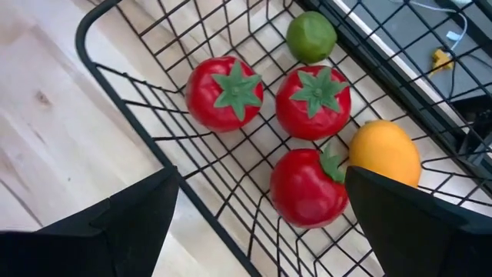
Q1. Which side of the fingers is the small green lime-like ball at <312, 35> on, and how far over? Tell me briefly.
A1. Should be 5.4 centimeters to the right.

Q2. Need the left-right offset of the orange fruit at <384, 152> wrt the fingertips. Tell me briefly.
A2. I'd say 11.1 centimeters to the right.

Q3. find the forward offset of the orange fruit at <384, 152> from the fingertips along the gripper's axis
Tell me briefly.
A3. 10.1 centimeters ahead.

Q4. What forward distance along the gripper's axis separates the fingertips from the small green lime-like ball at <312, 35>? Tell me briefly.
A4. That'd be 16.0 centimeters.

